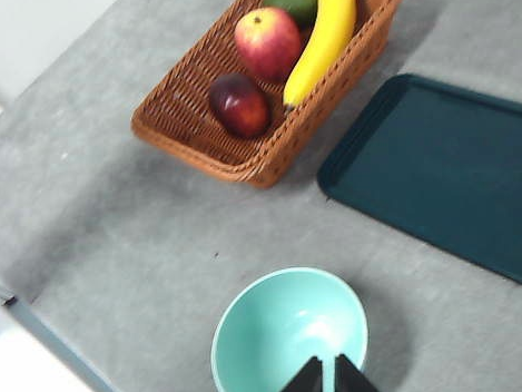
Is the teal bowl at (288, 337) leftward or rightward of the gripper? left
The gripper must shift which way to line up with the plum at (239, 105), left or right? left
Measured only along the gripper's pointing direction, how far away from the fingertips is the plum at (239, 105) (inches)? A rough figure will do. 16
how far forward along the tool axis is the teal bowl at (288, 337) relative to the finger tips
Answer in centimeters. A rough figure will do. 26
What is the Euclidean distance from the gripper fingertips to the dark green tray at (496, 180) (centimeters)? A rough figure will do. 35
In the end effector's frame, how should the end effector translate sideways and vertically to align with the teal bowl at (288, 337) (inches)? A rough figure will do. left: 1, down: 6
